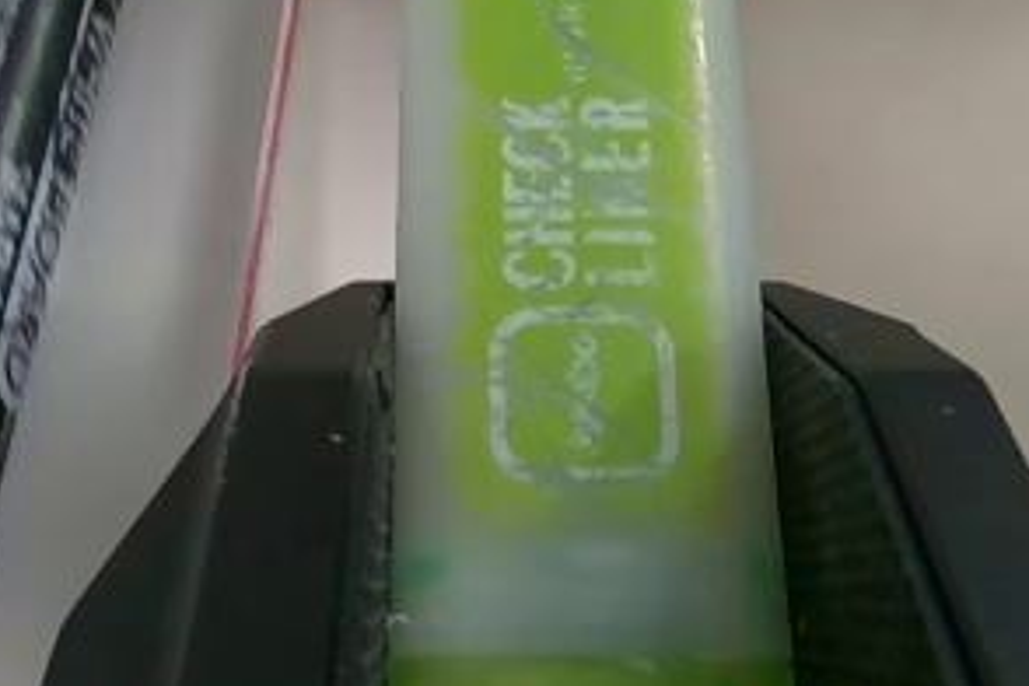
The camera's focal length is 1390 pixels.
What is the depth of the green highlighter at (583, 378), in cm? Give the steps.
Physical size ≈ 2.3 cm
Edges: (400, 378), (764, 378)
Size in pixels = 764 - 400 = 364 px
Depth = focal length · physical size / size in pixels = 1390 · 2.3 / 364 = 8.8 cm
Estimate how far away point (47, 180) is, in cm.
14.5
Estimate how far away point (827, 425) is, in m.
0.076
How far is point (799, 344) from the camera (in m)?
0.083
